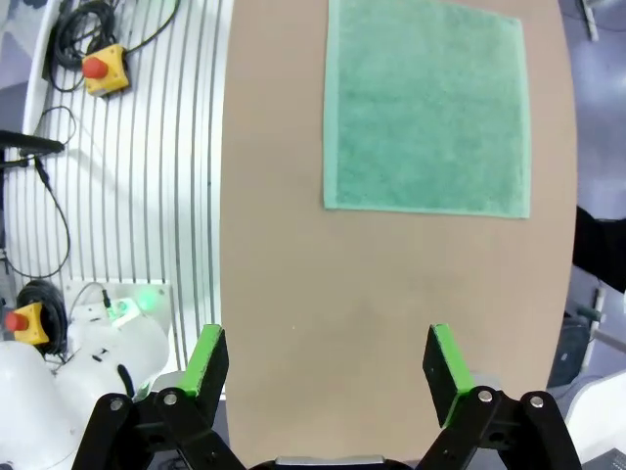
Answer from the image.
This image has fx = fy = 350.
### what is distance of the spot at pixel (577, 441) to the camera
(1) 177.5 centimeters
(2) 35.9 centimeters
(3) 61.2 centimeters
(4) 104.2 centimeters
(3) 61.2 centimeters

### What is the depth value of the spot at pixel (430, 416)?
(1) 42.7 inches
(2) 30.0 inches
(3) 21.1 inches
(3) 21.1 inches

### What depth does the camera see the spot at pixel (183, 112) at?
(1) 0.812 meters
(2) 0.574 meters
(2) 0.574 meters

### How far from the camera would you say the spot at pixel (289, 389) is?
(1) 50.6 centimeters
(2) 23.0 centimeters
(1) 50.6 centimeters

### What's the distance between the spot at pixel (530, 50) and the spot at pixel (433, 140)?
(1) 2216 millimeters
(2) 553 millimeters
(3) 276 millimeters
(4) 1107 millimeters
(3) 276 millimeters

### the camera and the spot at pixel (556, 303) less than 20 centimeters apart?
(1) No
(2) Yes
(1) No

